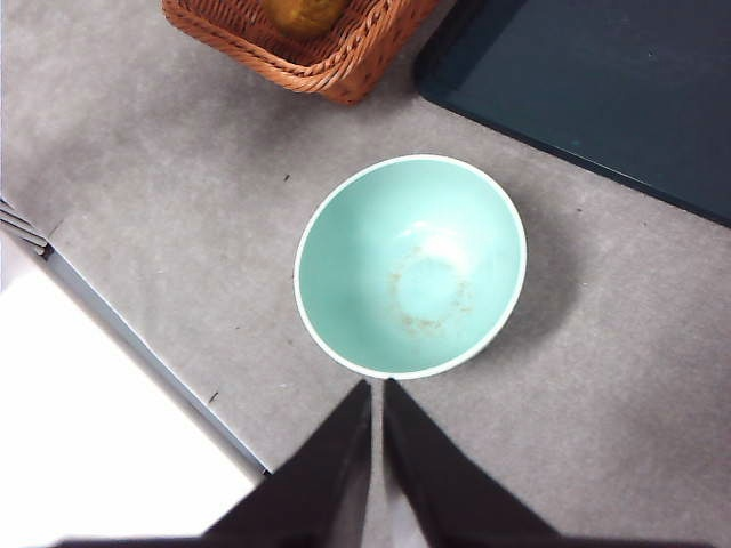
measured depth of the point at (560, 177):
304 millimeters
closer to viewer the point at (202, 21) vs the point at (658, 299):
the point at (658, 299)
the point at (500, 507) depth value:
71 millimeters
depth of the point at (47, 522):
337 millimeters
the point at (364, 64) z distance from camera:
333 millimeters
the point at (47, 522) to the point at (364, 64) straight line:
364 millimeters
3D dist the point at (348, 236) to the point at (500, 507):
229 millimeters
